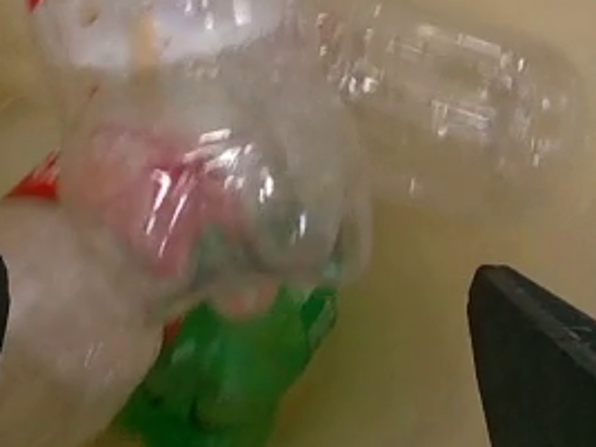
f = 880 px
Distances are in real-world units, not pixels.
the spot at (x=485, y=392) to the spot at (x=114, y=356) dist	11 centimeters.
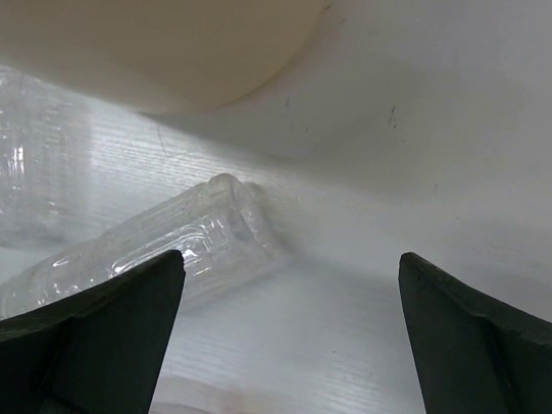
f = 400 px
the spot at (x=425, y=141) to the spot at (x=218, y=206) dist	15 centimeters.
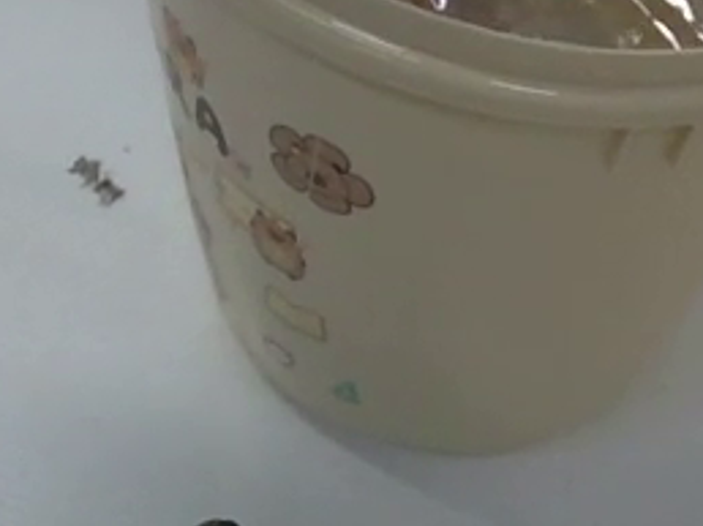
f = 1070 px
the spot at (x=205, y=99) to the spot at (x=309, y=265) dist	6 centimeters.
